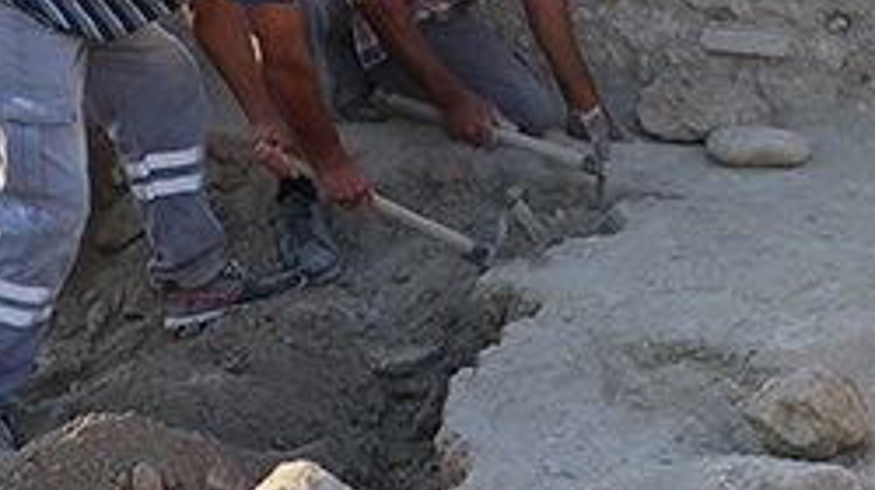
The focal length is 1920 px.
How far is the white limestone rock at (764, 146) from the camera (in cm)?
477.3
